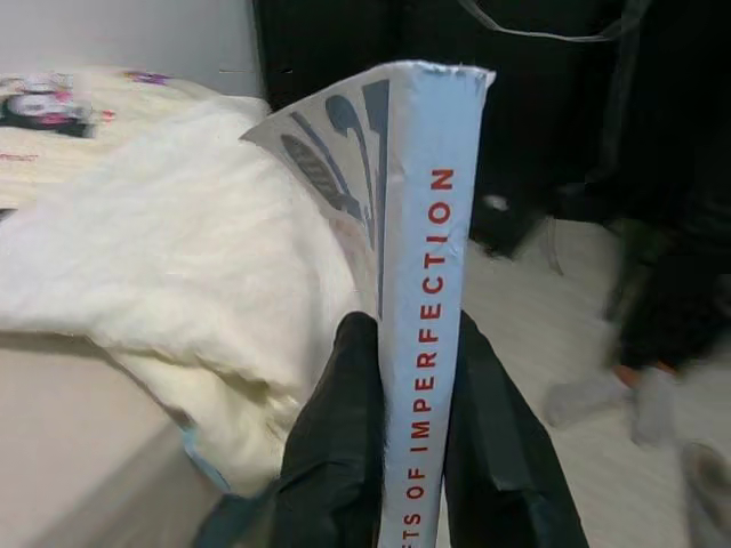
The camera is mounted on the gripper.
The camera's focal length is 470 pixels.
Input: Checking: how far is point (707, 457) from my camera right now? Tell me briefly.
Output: 36.5 inches.
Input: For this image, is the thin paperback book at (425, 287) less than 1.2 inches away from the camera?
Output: No.
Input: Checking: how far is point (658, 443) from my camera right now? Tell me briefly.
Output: 37.2 inches, roughly.
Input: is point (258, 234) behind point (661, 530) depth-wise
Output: No.
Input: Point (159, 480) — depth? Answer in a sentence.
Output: The camera is 18.0 inches from point (159, 480).
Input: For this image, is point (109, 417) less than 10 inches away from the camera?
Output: No.
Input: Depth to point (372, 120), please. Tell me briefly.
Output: Around 2.8 inches.
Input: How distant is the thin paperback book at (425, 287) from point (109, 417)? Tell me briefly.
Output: Roughly 19.5 inches in a straight line.
